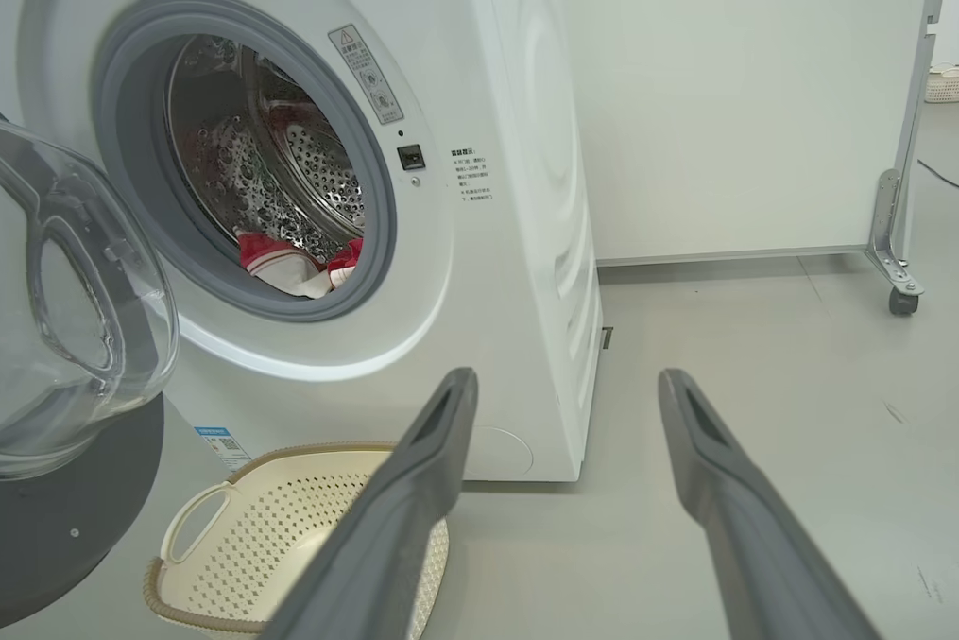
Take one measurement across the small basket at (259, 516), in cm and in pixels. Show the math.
True span ~ 25.9 cm
Endpoints: (181, 625), (309, 447)
Apparent span = sqrt((309 - 181)**2 + (625 - 447)**2) = 219 px
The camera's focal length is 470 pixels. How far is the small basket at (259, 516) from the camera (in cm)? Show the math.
Distance from the camera = focal length * true span / apparent span = 470 * 25.9 / 219 = 55.6 cm
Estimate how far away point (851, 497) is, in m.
0.607
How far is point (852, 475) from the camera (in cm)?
63.7
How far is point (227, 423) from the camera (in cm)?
69.2
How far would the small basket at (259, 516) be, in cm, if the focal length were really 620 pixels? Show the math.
Distance from the camera = focal length * true span / apparent span = 620 * 25.9 / 219 = 73.3 cm
